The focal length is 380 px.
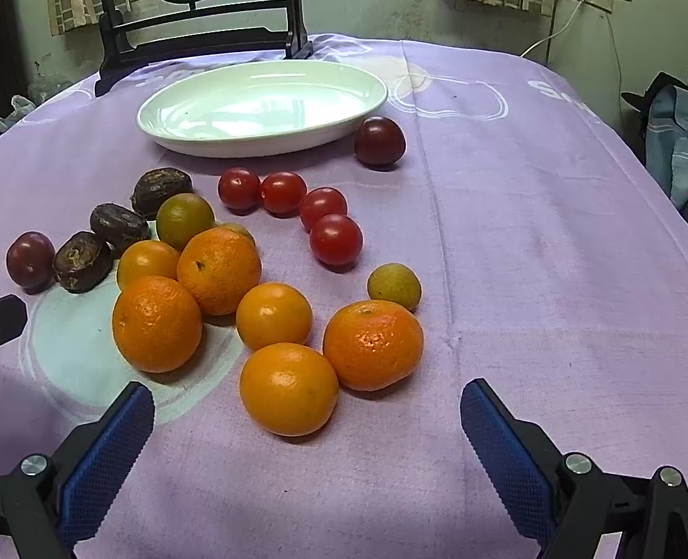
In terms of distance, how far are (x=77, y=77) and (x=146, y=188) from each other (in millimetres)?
1438

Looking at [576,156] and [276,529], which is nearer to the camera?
[276,529]

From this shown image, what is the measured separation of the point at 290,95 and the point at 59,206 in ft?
0.913

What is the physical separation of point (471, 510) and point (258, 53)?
656mm

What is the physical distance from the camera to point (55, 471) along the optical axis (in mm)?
57

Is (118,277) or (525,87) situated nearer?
(118,277)

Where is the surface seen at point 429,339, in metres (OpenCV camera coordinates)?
(0.043, 0.030, 0.187)

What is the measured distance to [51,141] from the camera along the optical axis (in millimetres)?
365

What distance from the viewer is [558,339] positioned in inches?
7.13

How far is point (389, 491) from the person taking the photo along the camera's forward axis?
5.30 inches

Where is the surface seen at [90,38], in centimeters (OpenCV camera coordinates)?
(-94.3, -93.1, 99.9)

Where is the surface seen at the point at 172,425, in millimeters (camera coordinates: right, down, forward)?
(-76, 66, 151)

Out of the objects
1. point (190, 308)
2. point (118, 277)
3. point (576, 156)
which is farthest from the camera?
point (576, 156)

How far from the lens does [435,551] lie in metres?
0.116

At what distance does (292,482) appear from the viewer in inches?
5.39

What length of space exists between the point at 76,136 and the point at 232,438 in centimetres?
43.7

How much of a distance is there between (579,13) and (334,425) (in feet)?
4.342

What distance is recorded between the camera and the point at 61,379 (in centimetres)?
15.7

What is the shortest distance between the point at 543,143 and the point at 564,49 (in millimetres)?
944

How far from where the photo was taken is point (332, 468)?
14.2cm

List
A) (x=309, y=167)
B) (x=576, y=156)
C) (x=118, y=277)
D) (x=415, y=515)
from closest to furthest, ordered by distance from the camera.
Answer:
(x=415, y=515)
(x=118, y=277)
(x=309, y=167)
(x=576, y=156)

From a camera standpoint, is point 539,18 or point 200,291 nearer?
point 200,291

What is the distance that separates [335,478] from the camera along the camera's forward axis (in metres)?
0.139
